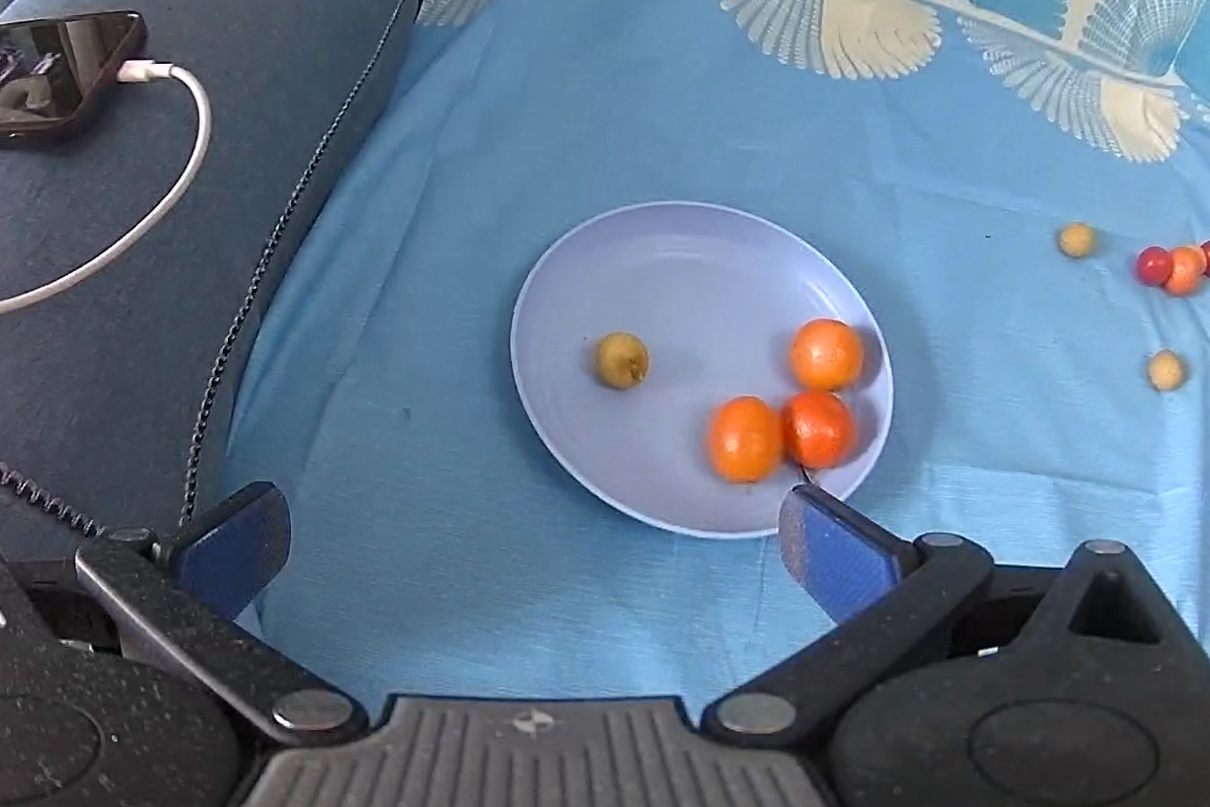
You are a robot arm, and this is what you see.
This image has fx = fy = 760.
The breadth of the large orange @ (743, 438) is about three centimetres.
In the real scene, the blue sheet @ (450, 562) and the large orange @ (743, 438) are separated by fourteen centimetres, point to point.
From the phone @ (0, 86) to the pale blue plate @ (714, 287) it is thirty-six centimetres.
